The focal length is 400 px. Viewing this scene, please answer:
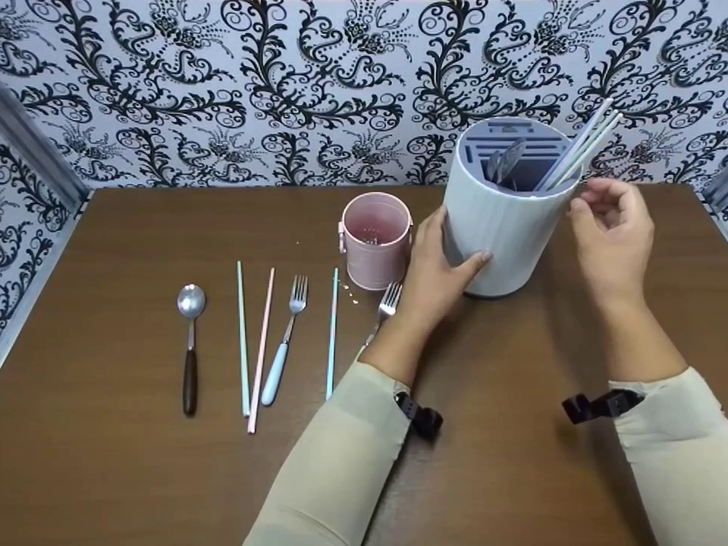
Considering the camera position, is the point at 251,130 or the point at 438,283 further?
the point at 251,130

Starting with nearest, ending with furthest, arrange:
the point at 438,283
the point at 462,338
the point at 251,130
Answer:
the point at 438,283, the point at 462,338, the point at 251,130

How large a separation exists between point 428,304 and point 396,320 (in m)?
0.041

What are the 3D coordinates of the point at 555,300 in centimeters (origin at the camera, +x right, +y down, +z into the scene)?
(28.8, 4.1, 57.9)

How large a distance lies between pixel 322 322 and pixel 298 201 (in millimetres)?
260

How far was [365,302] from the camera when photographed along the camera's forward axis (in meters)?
0.596

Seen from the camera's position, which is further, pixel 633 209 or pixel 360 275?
pixel 360 275

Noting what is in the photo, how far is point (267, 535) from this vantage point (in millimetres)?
368

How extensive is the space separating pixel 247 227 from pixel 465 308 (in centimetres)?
38.9

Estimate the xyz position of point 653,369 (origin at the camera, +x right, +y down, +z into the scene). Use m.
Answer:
(0.278, 0.092, 0.367)

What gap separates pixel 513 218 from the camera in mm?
441

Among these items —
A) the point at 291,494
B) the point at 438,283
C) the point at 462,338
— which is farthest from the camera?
the point at 462,338

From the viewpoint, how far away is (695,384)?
0.355 m

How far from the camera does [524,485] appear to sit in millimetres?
443

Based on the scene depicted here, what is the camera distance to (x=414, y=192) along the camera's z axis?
72.6cm

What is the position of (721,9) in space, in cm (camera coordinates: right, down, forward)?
(44.3, -32.6, 46.6)

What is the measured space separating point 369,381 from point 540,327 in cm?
28.5

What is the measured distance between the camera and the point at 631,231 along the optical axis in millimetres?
381

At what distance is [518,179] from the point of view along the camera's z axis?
1.563ft

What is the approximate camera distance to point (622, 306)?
0.380 metres

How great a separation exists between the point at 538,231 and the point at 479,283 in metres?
0.116

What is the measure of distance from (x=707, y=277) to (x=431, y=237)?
48.4 cm
